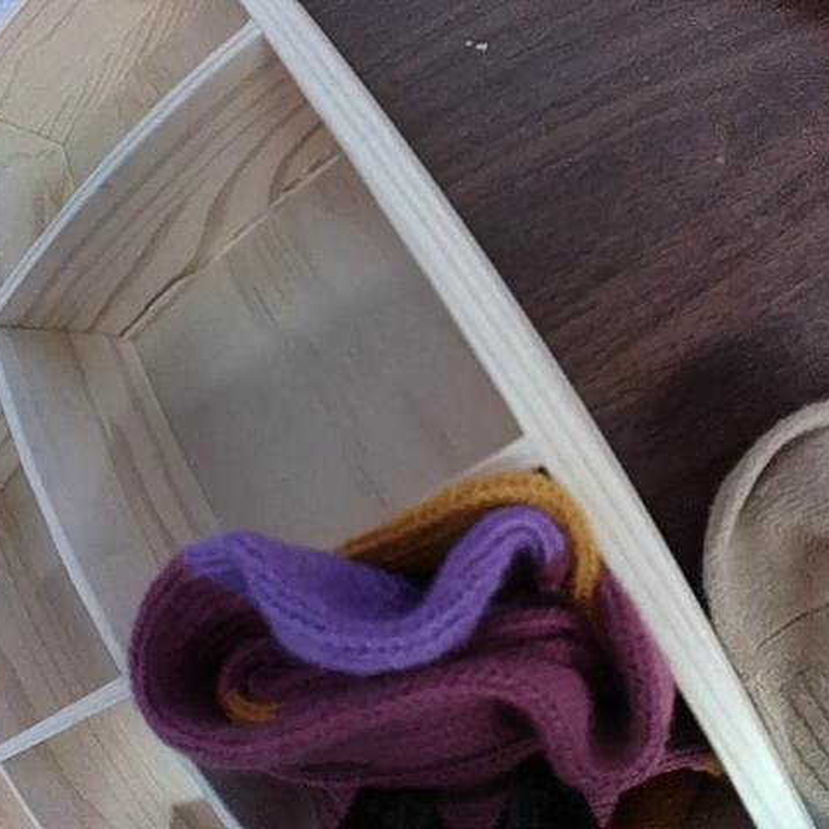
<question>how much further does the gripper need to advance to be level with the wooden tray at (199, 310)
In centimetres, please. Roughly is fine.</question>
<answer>about 7 centimetres</answer>
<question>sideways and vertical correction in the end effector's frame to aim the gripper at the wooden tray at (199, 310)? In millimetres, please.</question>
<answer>left: 68 millimetres, up: 58 millimetres</answer>
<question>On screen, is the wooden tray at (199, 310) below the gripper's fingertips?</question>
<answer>no</answer>
